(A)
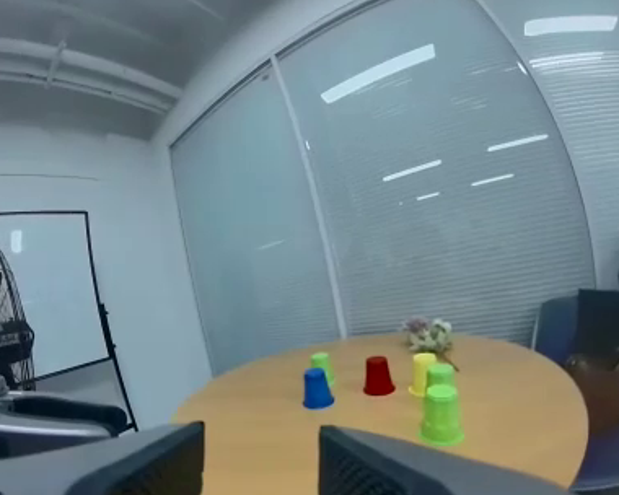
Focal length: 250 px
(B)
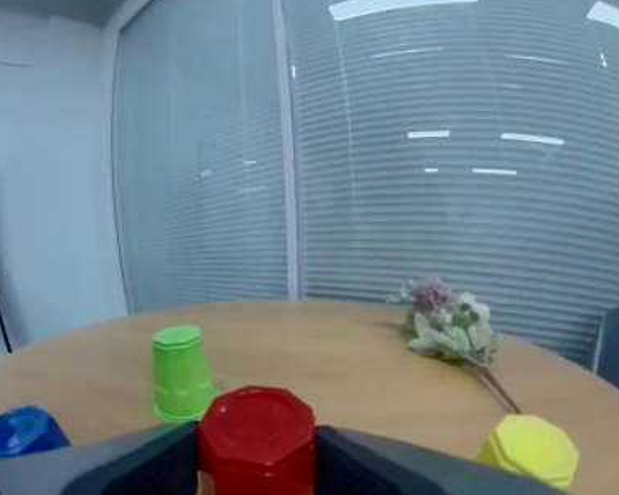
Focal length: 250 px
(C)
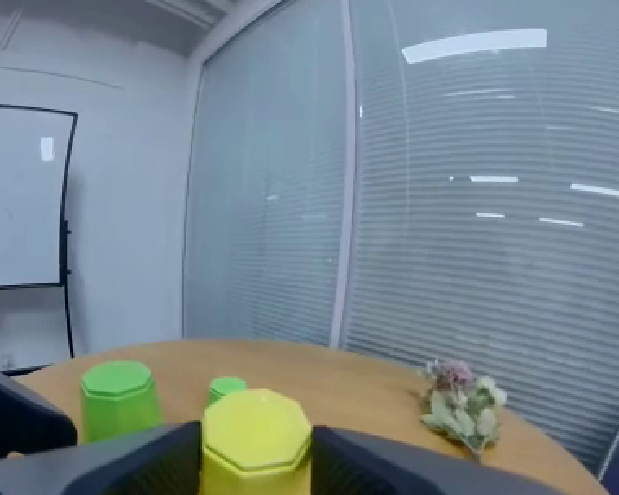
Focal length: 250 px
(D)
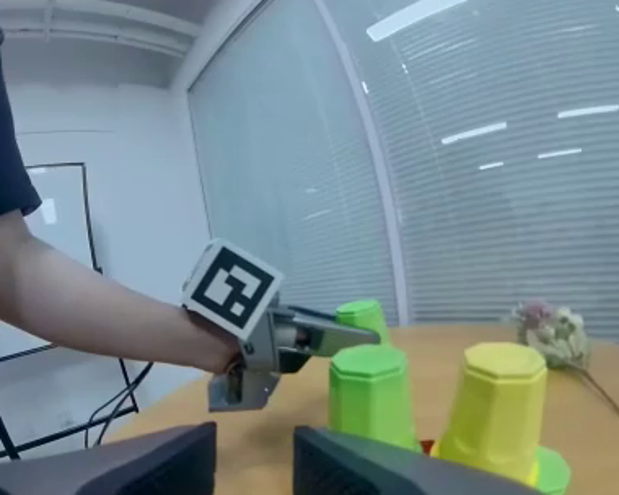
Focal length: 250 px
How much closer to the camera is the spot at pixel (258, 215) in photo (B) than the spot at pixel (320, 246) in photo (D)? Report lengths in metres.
0.21
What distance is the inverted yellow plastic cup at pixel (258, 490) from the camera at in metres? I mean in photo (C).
0.06
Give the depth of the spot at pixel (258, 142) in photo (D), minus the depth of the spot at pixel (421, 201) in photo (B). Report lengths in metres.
0.57
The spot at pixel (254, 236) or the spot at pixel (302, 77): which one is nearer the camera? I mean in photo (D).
spot at pixel (302, 77)
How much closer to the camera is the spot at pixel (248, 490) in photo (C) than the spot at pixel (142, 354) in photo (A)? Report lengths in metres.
1.23
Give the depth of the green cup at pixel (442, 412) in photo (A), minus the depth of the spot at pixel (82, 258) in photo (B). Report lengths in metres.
-0.70
